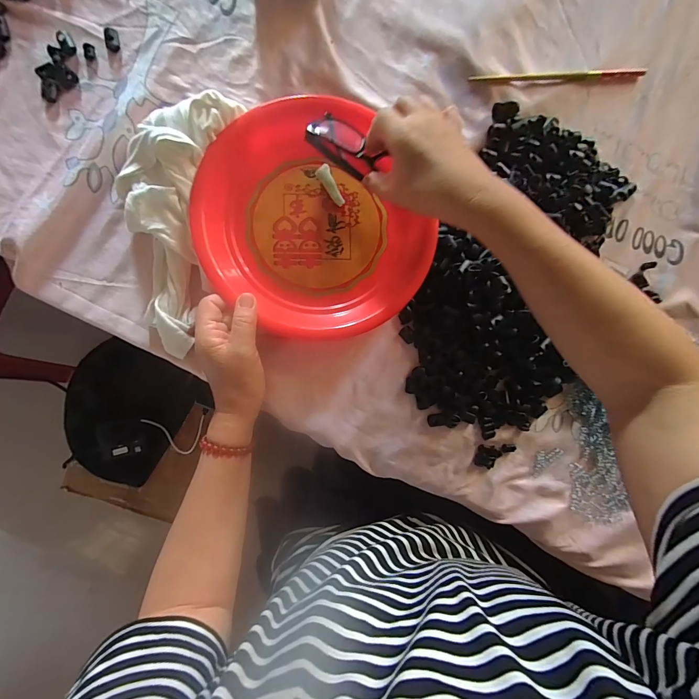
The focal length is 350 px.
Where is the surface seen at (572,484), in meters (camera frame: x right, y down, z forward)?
(0.274, 0.166, 0.428)

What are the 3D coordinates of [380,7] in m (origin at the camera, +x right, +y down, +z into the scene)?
(0.036, -0.396, 0.404)

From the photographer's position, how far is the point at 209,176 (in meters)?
0.370

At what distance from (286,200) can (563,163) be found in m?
0.318

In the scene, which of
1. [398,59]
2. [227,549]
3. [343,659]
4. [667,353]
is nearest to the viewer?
[343,659]

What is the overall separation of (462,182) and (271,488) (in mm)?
615

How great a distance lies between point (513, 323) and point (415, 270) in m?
0.123

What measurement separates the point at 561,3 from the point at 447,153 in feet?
1.074

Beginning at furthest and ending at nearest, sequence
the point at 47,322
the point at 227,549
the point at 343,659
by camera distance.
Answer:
the point at 47,322
the point at 227,549
the point at 343,659

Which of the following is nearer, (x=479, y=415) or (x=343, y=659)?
(x=343, y=659)

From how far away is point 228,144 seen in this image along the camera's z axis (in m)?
0.369

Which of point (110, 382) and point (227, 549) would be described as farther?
point (110, 382)

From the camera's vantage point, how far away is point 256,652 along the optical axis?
9.27 inches

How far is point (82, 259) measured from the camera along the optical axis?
0.394 m

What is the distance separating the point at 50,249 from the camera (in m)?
0.384

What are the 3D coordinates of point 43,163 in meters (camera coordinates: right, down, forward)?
(-0.333, -0.202, 0.380)

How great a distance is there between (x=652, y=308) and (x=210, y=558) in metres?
0.441

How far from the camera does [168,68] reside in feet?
1.280

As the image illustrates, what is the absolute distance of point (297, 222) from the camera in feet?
1.289

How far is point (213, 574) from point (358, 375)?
248 millimetres

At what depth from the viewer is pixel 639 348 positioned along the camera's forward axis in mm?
258

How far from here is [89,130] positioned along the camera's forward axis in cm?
38.2

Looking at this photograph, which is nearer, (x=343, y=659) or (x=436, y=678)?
(x=436, y=678)
